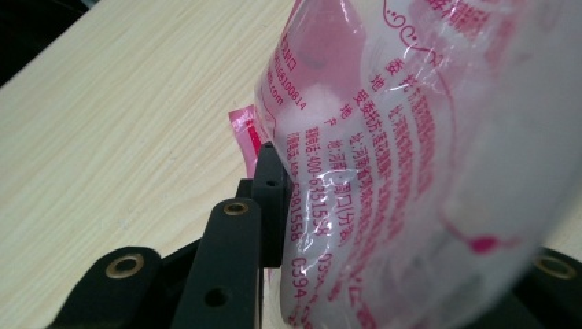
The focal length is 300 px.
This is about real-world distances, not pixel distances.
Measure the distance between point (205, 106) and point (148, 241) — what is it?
0.307 feet

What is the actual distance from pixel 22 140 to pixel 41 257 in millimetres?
141

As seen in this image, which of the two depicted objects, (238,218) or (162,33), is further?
(162,33)

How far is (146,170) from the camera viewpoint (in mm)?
194

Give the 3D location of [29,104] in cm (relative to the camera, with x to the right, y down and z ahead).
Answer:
(-26.5, -6.0, 30.0)

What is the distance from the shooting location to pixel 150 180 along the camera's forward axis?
0.19 metres

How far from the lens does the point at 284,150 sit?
0.319 ft

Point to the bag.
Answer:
[383, 158]

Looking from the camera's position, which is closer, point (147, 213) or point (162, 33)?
point (147, 213)

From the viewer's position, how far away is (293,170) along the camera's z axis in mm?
92

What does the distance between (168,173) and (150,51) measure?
0.461 feet

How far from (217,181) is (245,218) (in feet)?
0.34

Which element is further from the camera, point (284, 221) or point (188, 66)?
point (188, 66)

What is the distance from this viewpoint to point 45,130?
0.866 ft

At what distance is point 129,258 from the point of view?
0.06 meters

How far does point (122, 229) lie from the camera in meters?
0.18

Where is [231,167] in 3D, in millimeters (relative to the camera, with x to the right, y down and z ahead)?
(-33, 2, 170)

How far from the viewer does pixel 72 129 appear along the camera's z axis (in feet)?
0.82
